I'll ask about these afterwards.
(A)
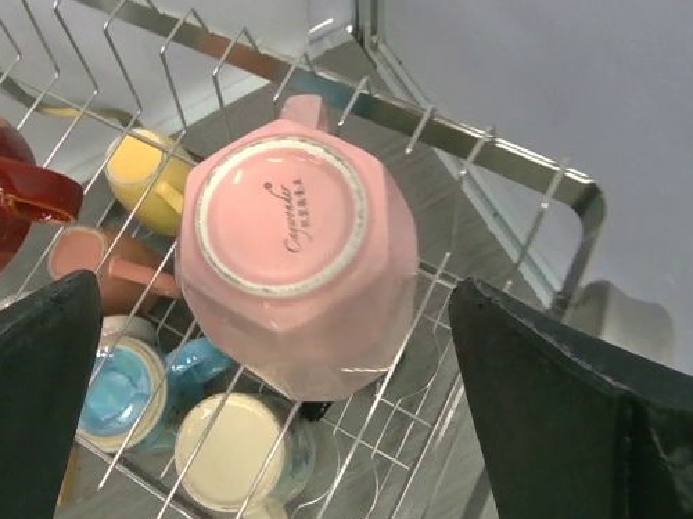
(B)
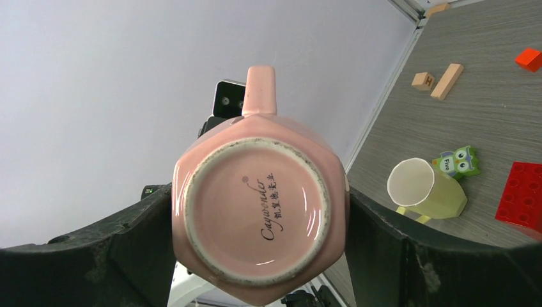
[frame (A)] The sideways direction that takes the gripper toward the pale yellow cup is left.
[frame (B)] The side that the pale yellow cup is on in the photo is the right.
